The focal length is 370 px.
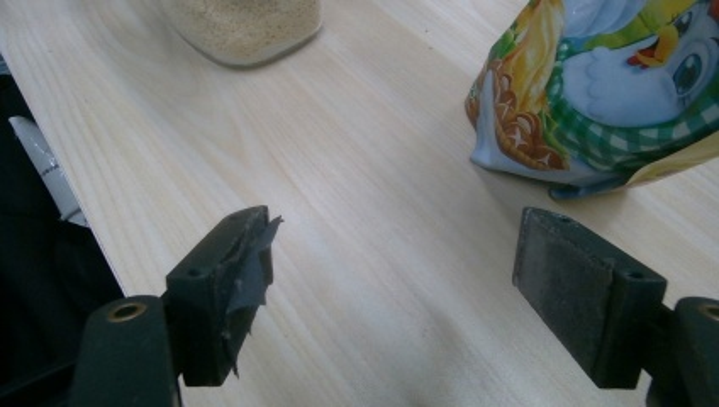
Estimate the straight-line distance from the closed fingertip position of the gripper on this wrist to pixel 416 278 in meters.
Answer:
0.039

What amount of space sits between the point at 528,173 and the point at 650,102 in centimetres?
5.2

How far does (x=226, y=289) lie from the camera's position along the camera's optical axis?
0.232 ft

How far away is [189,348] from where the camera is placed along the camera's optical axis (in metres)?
0.068

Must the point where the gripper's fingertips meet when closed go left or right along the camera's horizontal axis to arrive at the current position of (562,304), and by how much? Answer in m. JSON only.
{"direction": "right", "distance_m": 0.035}

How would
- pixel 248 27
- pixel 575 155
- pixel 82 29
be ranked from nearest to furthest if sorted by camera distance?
1. pixel 575 155
2. pixel 248 27
3. pixel 82 29

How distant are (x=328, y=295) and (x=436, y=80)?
0.132m

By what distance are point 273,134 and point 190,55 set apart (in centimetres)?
7.3

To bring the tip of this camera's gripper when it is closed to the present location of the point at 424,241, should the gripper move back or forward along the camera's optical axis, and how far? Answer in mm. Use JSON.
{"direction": "forward", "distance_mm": 37}

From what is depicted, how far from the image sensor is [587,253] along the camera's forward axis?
0.238ft

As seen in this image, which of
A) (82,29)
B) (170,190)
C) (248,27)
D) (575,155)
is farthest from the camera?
(82,29)

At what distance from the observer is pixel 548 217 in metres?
0.089

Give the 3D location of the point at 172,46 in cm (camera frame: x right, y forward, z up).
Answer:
(-10.1, 19.8, 8.5)

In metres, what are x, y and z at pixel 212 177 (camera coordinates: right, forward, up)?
(-0.062, 0.158, 0.011)

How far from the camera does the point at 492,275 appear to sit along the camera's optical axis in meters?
0.144

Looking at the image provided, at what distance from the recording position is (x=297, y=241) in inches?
5.73

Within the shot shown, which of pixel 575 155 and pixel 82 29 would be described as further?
pixel 82 29

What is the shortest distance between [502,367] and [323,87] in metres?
0.149

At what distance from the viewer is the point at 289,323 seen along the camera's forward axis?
129mm

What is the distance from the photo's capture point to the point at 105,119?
0.169 metres

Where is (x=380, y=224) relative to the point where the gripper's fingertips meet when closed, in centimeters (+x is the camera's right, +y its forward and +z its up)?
(0.0, 4.0, -0.2)

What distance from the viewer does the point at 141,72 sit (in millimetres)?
186

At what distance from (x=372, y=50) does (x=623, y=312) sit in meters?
0.185

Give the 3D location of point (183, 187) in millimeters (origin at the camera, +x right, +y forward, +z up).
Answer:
(-73, 154, 7)

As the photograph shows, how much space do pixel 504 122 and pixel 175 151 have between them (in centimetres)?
14.1
